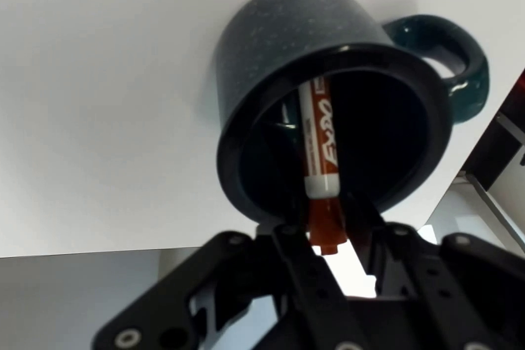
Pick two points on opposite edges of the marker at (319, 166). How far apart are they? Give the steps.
Physical size ≈ 1.5 cm
Edges: (305, 168), (338, 164)
Size in the image = √((338 − 305)² + (168 − 164)²) = 33 px
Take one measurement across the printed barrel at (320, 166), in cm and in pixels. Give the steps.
Physical size ≈ 1.5 cm
Edges: (305, 168), (337, 164)
Size in the image = √((337 − 305)² + (168 − 164)²) = 32 px
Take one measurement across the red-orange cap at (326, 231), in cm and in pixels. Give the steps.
Physical size ≈ 2.6 cm
Edges: (324, 199), (329, 254)
Size in the image = √((329 − 324)² + (254 − 199)²) = 55 px
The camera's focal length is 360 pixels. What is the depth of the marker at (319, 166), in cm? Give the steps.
Distance from the camera = focal length × physical size / size in the image = 360 × 1.5 / 33 = 16.4 cm
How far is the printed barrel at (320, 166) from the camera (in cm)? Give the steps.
Distance from the camera = focal length × physical size / size in the image = 360 × 1.5 / 32 = 16.9 cm
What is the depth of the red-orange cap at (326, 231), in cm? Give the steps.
Distance from the camera = focal length × physical size / size in the image = 360 × 2.6 / 55 = 17.0 cm
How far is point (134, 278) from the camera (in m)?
0.985
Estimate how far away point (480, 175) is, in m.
1.255
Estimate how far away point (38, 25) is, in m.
0.181
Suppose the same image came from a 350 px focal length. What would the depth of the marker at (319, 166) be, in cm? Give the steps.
Distance from the camera = focal length × physical size / size in the image = 350 × 1.5 / 33 = 15.9 cm
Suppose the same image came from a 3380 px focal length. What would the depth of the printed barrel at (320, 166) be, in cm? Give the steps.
Distance from the camera = focal length × physical size / size in the image = 3380 × 1.5 / 32 = 158.4 cm
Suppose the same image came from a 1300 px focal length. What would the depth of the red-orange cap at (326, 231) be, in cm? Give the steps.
Distance from the camera = focal length × physical size / size in the image = 1300 × 2.6 / 55 = 61.5 cm
